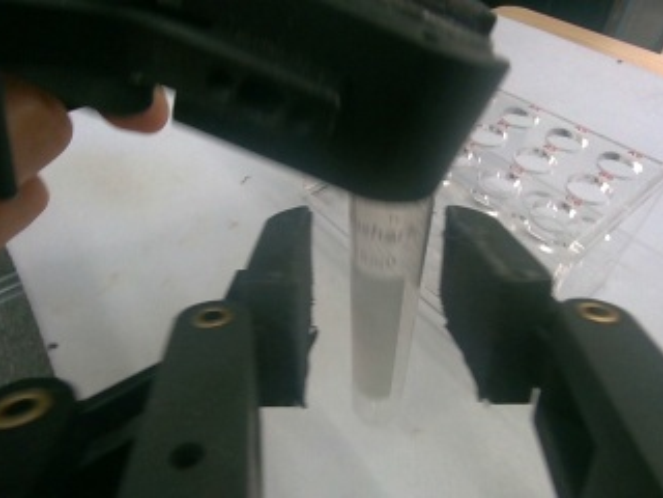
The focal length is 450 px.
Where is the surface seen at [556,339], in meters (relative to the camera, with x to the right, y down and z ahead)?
(0.036, 0.015, 0.072)

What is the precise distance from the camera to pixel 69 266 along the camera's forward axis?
240mm

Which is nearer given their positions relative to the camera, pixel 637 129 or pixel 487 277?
pixel 487 277

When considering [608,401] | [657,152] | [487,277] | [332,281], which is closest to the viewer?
[608,401]

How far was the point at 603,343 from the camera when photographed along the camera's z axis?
0.214 feet

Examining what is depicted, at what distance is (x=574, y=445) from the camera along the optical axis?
0.067 m

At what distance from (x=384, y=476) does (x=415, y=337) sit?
63 millimetres

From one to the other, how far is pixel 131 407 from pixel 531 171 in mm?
163

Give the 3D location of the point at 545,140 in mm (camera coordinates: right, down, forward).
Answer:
(93, -47, 191)

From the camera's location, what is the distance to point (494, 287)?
0.254 ft

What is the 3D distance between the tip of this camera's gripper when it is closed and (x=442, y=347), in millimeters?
104

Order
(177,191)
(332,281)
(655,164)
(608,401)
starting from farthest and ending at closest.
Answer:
1. (177,191)
2. (332,281)
3. (655,164)
4. (608,401)

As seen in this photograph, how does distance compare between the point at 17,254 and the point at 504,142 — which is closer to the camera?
the point at 504,142

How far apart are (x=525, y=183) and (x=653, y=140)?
220mm

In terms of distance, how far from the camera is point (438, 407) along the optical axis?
0.598 ft

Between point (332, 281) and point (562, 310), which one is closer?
point (562, 310)

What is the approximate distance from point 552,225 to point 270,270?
114 mm

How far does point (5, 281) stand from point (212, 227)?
1136 mm

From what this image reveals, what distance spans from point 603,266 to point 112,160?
1.001 feet

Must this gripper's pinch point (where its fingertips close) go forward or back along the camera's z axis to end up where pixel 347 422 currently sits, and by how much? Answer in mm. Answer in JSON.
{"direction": "forward", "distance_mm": 67}

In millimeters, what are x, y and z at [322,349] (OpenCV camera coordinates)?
(-4, 45, 203)

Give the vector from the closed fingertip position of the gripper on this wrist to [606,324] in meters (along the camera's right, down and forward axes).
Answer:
(0.031, 0.006, -0.042)

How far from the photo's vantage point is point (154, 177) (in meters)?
0.291

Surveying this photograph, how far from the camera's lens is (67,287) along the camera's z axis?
0.230 metres

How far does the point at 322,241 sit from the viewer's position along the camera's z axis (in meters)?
0.249

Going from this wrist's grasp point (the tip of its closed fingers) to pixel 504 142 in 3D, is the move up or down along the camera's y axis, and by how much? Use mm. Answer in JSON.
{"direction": "up", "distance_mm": 52}

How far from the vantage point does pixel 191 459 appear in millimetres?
53
